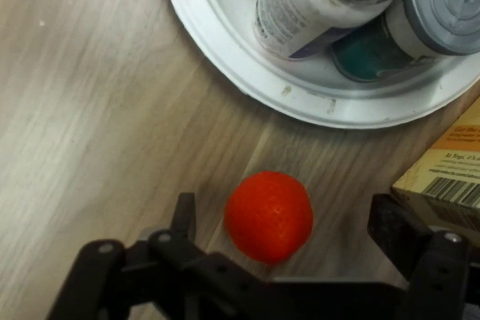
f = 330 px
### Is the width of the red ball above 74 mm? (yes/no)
no

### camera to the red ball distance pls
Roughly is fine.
Its depth is about 146 mm.

